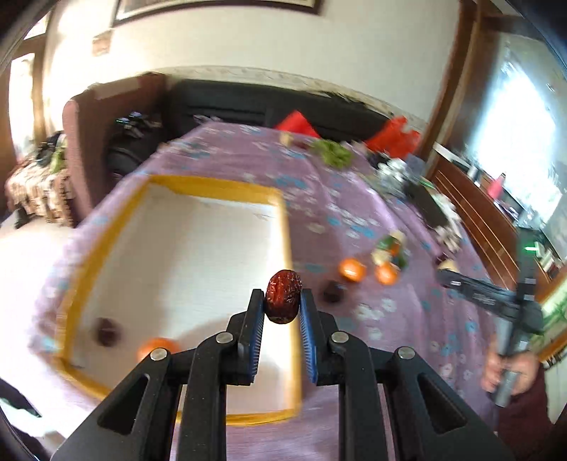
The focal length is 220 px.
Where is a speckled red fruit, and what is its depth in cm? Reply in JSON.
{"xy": [284, 287], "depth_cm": 11.6}
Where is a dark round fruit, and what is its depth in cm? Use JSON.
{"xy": [333, 290], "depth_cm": 25.2}
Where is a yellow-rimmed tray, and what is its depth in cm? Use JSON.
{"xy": [180, 261], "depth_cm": 25.1}
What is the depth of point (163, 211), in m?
0.306
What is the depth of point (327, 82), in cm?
137.1
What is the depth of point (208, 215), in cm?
32.3
